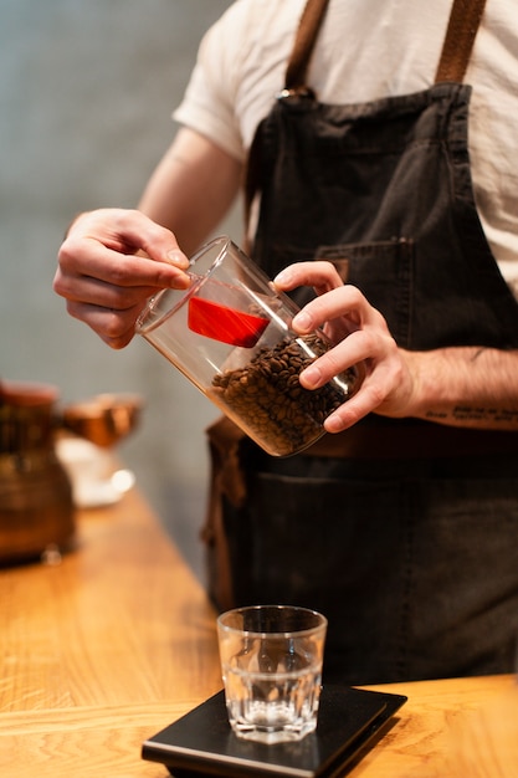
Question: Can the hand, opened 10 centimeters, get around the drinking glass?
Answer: yes

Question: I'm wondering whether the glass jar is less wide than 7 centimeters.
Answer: no

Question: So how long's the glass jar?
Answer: 16.0 centimeters

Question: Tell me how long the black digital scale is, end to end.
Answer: 16.3 centimeters

